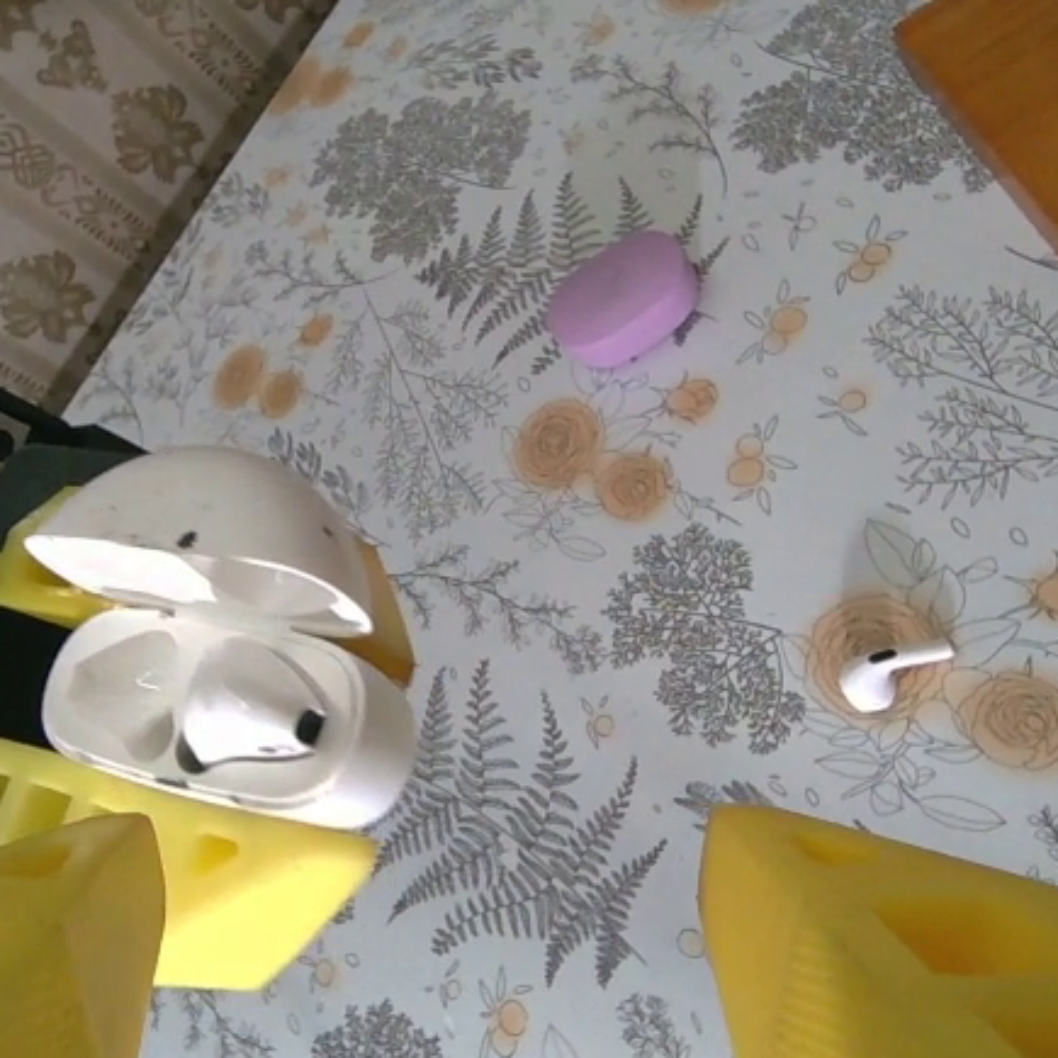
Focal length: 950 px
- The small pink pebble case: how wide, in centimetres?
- Just about 5.7 centimetres.
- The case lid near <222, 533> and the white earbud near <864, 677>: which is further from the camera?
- The white earbud sits farther back.
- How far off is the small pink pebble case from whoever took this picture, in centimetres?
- About 36.2 centimetres.
